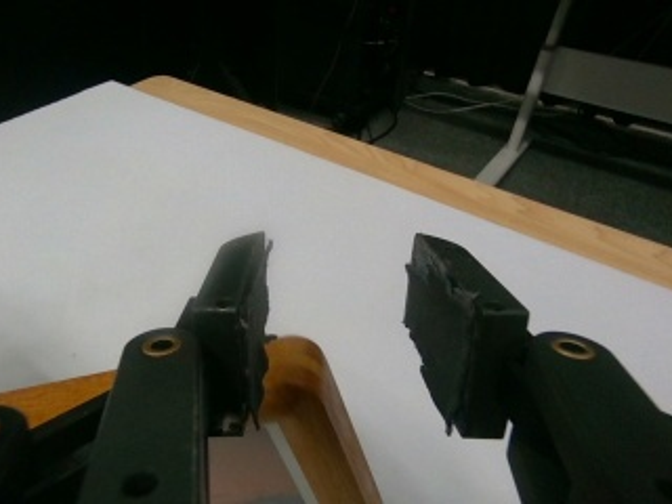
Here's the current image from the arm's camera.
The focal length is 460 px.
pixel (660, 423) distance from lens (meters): 0.06
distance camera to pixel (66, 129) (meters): 0.52
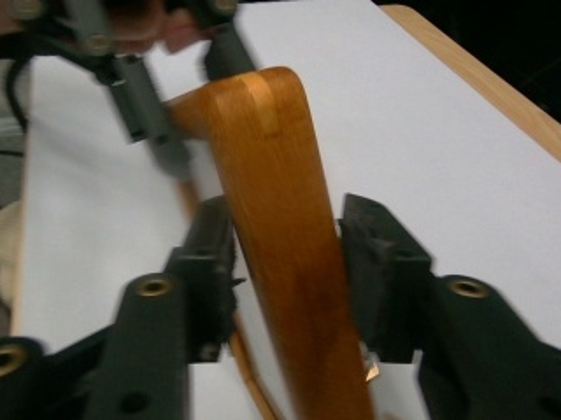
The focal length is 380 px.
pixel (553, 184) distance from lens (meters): 0.38
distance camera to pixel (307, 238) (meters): 0.09
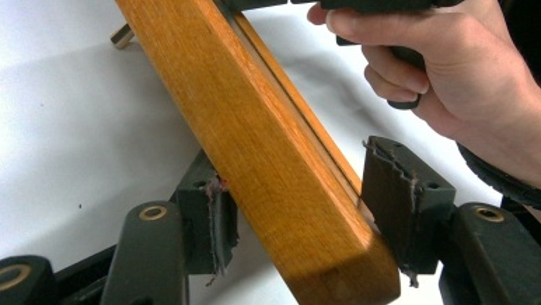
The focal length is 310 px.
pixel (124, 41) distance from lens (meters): 0.16
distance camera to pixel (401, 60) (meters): 0.20
